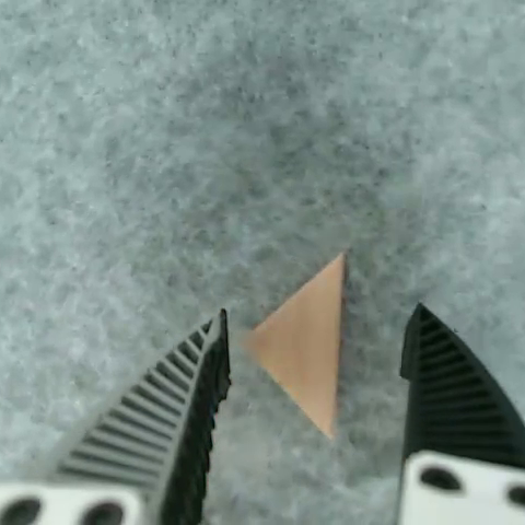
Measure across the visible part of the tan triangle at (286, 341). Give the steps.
True span ≈ 2.6 cm
Opposite edges: (244, 339), (339, 345)
Span in the image = sqrt((339 - 244)^2 + (345 - 339)^2) = 95 px
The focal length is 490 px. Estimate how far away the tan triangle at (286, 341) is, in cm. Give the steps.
Distance from the camera = focal length * true span / span in the image = 490 * 2.6 / 95 = 13.4 cm
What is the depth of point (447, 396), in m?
0.094
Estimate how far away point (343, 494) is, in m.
0.135
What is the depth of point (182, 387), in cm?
9.8
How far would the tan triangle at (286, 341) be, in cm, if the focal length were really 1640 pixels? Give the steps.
Distance from the camera = focal length * true span / span in the image = 1640 * 2.6 / 95 = 44.9 cm
